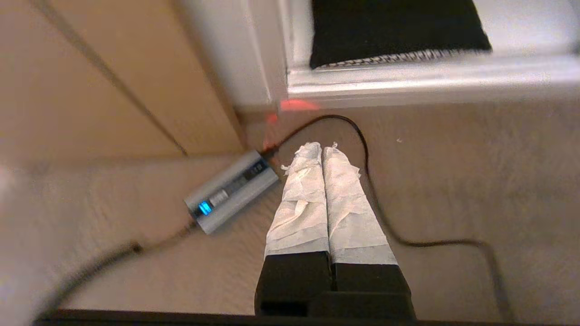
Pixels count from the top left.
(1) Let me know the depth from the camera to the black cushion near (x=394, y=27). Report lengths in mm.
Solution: 731
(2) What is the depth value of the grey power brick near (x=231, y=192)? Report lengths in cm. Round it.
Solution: 71
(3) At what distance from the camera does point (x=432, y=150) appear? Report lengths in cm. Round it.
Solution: 76
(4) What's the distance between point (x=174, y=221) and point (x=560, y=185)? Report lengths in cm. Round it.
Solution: 95
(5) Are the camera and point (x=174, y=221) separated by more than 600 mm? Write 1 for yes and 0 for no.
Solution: 1
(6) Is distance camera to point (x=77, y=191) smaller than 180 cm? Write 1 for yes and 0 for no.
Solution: 1
